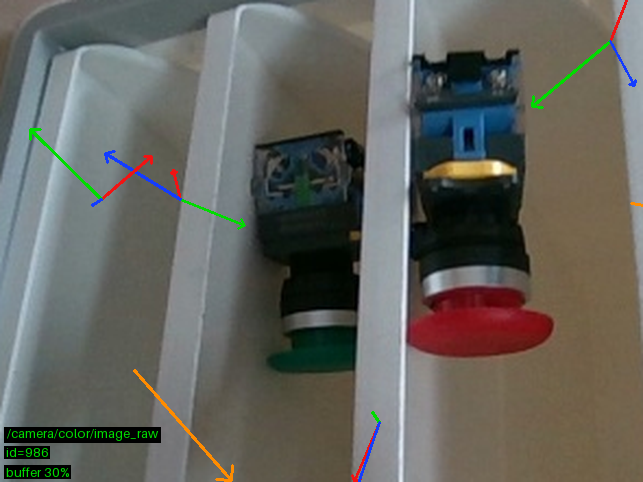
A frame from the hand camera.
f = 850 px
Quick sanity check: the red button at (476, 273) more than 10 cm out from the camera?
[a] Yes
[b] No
a
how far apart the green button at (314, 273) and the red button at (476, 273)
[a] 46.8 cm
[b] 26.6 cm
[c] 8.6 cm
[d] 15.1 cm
c
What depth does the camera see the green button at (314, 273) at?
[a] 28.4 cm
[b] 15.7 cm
a
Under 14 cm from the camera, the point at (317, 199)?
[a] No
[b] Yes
a
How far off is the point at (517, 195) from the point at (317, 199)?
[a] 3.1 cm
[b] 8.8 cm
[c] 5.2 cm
b
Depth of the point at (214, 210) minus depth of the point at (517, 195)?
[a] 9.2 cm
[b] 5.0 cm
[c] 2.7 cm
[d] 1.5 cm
b
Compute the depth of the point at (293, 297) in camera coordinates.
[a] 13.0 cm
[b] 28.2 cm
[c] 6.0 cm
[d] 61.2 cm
b
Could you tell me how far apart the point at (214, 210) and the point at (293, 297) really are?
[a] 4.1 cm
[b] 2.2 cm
a
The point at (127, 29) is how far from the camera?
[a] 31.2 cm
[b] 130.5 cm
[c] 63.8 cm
a
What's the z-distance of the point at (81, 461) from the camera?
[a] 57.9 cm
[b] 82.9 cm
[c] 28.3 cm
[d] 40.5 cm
c
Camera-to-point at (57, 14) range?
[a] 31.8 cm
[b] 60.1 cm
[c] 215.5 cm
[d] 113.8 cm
a
